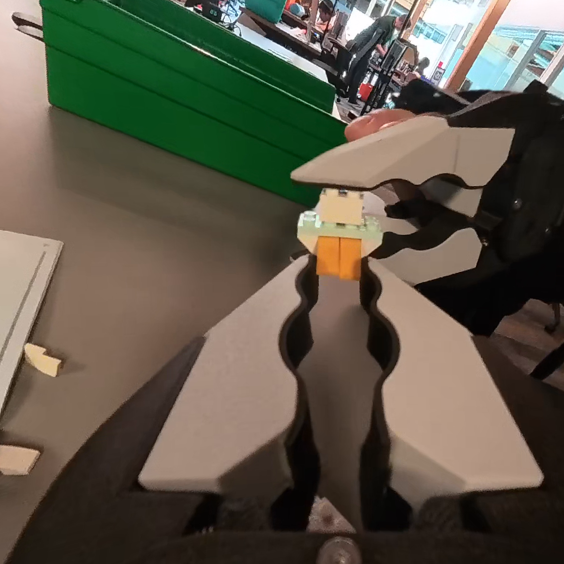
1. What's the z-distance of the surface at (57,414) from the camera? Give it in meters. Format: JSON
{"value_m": 0.175}
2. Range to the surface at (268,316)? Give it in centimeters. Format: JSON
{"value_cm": 10.3}
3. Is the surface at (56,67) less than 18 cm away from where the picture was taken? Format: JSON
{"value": false}
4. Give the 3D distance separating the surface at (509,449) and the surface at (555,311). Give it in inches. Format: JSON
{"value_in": 124.4}
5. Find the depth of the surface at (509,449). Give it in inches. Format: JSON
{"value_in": 2.4}
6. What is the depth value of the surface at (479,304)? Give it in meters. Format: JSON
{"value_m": 0.343}
